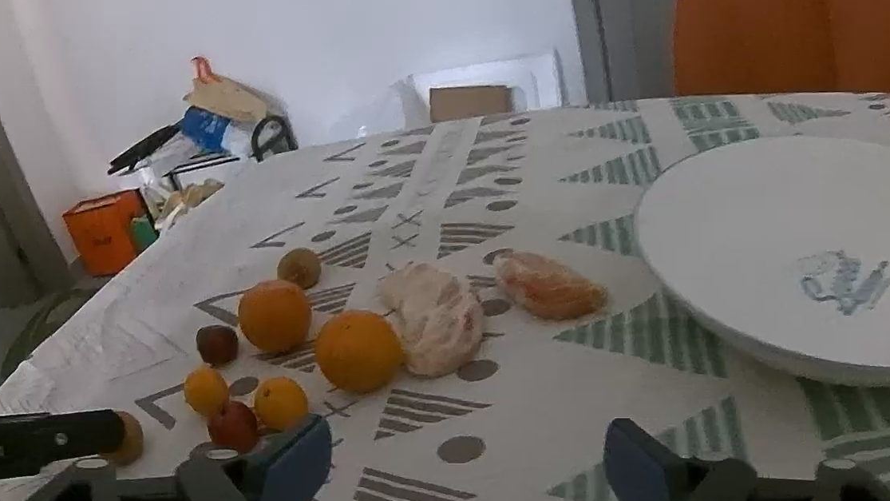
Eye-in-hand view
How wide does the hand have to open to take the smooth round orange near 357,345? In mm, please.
39mm
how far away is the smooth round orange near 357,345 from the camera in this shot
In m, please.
0.263m
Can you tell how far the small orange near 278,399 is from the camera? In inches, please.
10.1in
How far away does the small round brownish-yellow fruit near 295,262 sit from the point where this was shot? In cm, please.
36.3cm
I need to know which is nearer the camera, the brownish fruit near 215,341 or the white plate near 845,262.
the white plate
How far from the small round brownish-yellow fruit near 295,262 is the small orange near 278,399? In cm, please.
12.6cm
